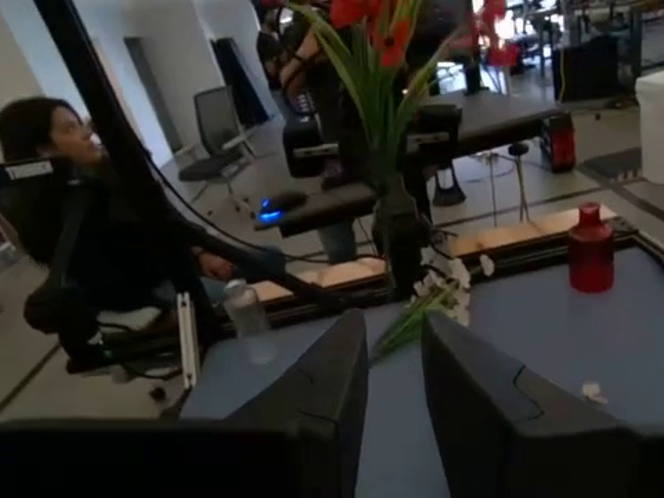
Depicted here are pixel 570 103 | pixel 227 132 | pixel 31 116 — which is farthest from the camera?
pixel 570 103

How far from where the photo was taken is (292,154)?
0.497 meters

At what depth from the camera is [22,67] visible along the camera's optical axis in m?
4.673

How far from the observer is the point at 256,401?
0.212ft

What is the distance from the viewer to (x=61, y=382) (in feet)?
8.175

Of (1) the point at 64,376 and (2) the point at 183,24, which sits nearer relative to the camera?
(1) the point at 64,376

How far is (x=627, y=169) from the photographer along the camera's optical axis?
2926 millimetres

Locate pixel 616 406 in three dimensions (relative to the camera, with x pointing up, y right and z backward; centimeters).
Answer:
(-16.7, 30.2, -45.8)

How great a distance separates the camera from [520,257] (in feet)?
2.454

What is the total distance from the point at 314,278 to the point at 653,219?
2256 millimetres

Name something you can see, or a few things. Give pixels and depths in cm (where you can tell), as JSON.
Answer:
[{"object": "small red vase", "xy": [587, 249], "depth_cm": 60.8}, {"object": "person", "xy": [60, 152]}]

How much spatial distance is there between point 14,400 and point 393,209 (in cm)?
266.1

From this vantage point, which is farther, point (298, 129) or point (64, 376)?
point (64, 376)

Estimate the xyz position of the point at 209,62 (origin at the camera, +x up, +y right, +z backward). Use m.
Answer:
(2.113, -1.382, -5.164)

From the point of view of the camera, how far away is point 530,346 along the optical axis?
0.570m

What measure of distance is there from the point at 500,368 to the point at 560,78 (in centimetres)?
529.8

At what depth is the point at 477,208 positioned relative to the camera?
2.937m

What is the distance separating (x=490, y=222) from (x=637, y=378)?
2.354m
